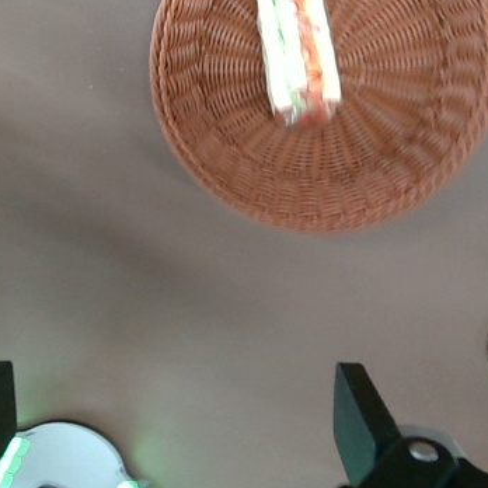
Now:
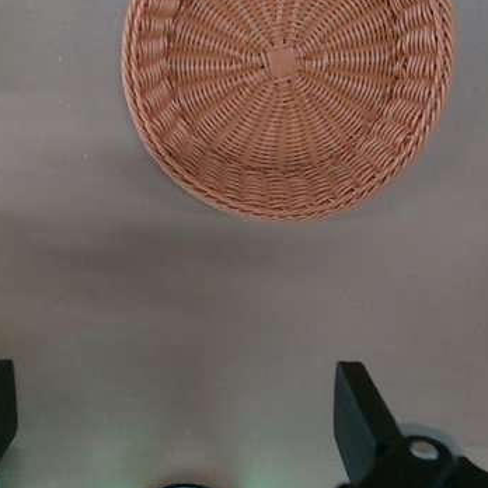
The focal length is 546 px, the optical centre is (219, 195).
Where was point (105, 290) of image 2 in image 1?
[67, 223]
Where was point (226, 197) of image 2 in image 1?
[215, 178]
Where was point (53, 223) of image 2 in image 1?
[37, 141]
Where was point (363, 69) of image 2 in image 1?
[394, 102]
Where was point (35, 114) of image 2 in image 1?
[54, 26]
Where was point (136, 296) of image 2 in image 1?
[95, 238]
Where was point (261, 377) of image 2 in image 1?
[188, 353]
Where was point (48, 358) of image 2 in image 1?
out of view
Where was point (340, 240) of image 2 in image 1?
[309, 255]
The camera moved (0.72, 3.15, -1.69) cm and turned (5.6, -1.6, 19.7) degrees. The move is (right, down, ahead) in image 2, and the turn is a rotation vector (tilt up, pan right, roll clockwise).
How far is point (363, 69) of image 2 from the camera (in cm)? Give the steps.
Same point in image 1: (394, 102)
Lens distortion: small
Without the rotation = (394, 102) rotated by (-5.6, 1.6, -19.7) degrees = (375, 99)
Parallax in y = 99 - 69 = 30 px
Pixels from centre = 99 - 195 = -96 px
Depth = (focal length · move down - pixels from centre · move ahead) / parallax = (546 · 3.15 - (-96) · (-1.69)) / 30 = (1719.9 - 162.24) / 30 = 1557.66 / 30 = 51.9 cm
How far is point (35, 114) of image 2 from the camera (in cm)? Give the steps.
Same point in image 1: (54, 26)
Lens distortion: small
Without the rotation = (54, 26) rotated by (-5.6, 1.6, -19.7) degrees = (36, 144)
Parallax in y = 144 - 114 = 30 px
Pixels from centre = 144 - 195 = -51 px
Depth = (focal length · move down - pixels from centre · move ahead) / parallax = (546 · 3.15 - (-51) · (-1.69)) / 30 = (1719.9 - 86.19) / 30 = 1633.71 / 30 = 54.5 cm
